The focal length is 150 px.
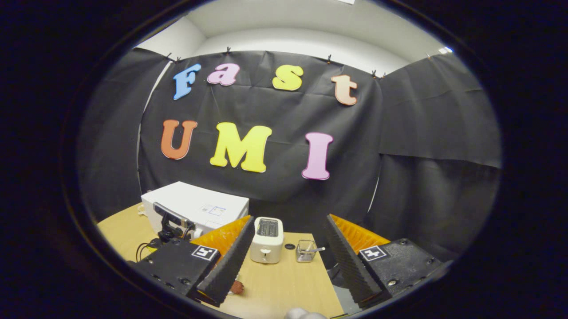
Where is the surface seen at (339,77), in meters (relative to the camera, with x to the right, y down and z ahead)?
(0.364, -0.665, 0.752)

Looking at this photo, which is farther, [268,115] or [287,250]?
[268,115]

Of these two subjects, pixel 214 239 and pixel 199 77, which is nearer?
pixel 214 239

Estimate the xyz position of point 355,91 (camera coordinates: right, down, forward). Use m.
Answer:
(0.469, -0.552, 0.761)

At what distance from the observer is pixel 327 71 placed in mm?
771

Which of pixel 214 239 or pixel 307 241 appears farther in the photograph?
pixel 307 241

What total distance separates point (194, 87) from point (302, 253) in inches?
53.10

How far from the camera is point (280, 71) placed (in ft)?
2.529

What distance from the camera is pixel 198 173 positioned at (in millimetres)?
788

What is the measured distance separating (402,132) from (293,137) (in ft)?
2.151

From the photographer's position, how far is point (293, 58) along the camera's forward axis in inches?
29.81

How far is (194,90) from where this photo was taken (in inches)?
29.26

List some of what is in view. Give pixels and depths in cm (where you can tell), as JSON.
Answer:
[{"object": "table", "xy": [284, 283]}, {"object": "microwave oven", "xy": [195, 210], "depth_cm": 41.9}, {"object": "basket", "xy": [305, 250], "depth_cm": 52.6}, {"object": "toaster", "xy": [266, 239], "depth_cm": 46.5}]

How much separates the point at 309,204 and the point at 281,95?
2.591ft

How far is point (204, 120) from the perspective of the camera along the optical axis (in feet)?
2.562

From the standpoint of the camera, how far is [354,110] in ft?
2.512

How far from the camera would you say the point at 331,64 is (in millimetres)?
760

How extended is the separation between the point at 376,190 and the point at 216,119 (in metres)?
1.154
